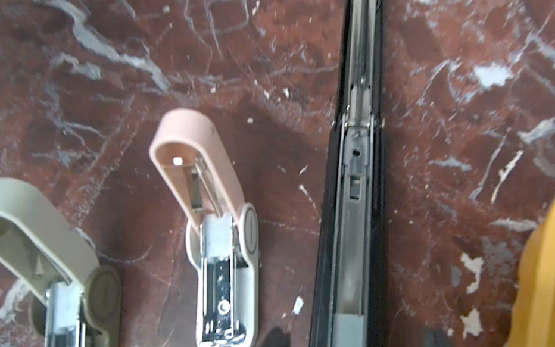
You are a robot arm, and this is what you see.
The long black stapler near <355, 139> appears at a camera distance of 7.5 inches.
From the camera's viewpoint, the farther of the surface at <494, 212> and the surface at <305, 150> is the surface at <305, 150>.
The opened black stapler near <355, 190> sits 7.3 inches from the camera.
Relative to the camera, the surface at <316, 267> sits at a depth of 8.2 inches.
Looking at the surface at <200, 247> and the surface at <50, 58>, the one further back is the surface at <50, 58>.
